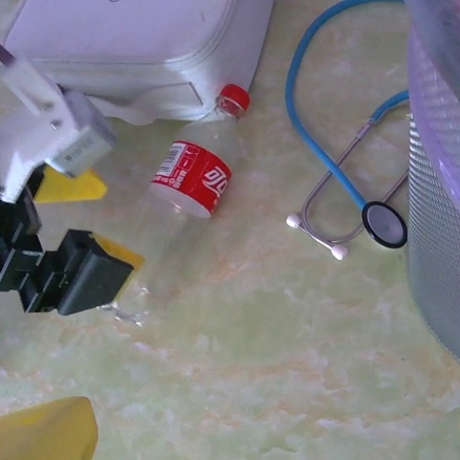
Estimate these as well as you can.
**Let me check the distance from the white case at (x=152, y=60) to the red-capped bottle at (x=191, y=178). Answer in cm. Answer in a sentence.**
The 3D distance between the white case at (x=152, y=60) and the red-capped bottle at (x=191, y=178) comes to 11.5 centimetres.

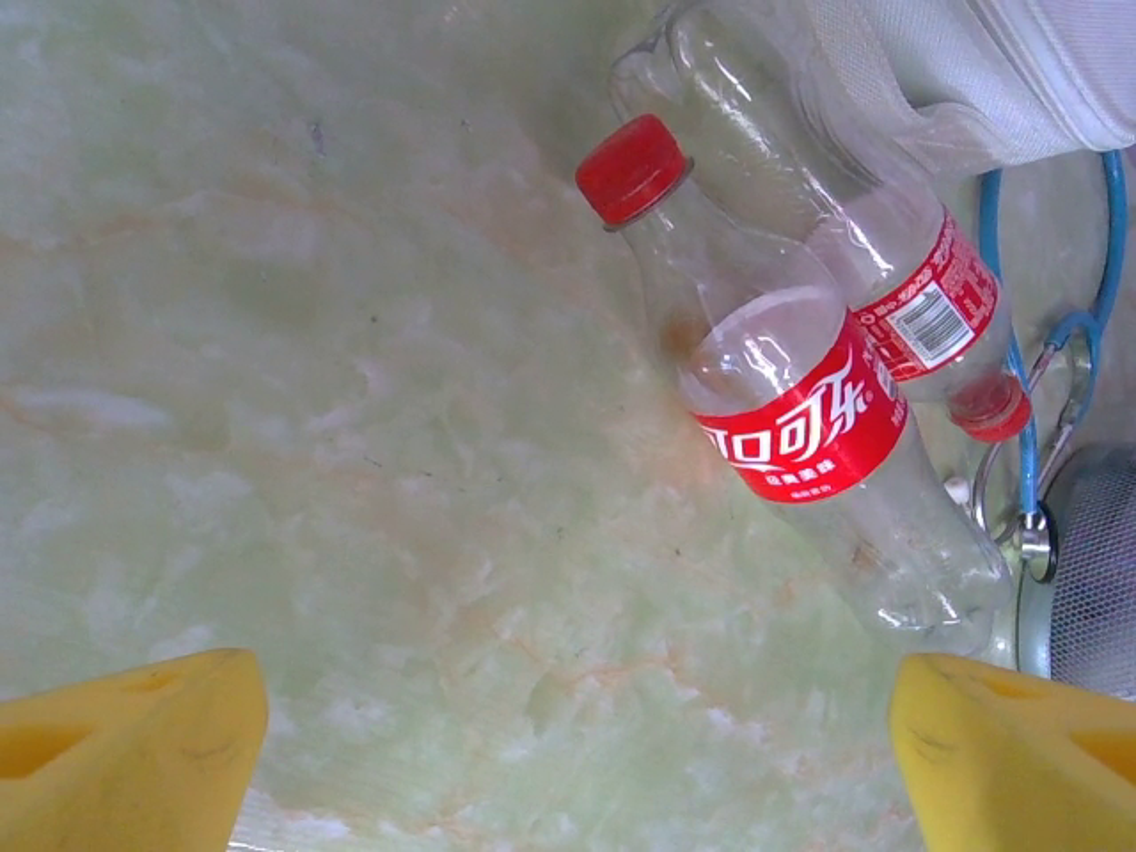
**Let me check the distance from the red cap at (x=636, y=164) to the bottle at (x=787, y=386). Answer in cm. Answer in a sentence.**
The 3D distance between the red cap at (x=636, y=164) and the bottle at (x=787, y=386) comes to 7.8 centimetres.

